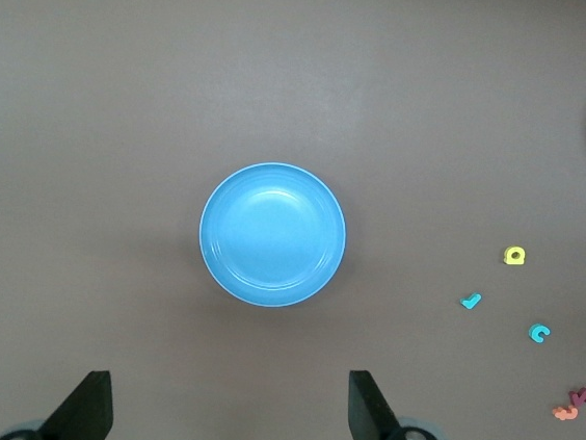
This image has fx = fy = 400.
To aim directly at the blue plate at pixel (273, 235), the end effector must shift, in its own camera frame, up.
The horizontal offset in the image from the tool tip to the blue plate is three centimetres right.
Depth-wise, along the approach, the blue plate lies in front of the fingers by forty centimetres.
